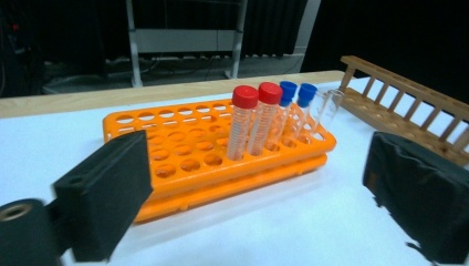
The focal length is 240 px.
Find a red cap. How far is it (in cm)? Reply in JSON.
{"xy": [245, 92], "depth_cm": 19.7}
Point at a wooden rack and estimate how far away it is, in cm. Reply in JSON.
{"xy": [379, 115], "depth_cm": 42.7}
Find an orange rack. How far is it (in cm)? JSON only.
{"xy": [197, 177], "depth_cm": 21.1}
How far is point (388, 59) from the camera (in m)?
1.055
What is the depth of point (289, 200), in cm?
26.4
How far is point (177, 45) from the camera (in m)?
1.679
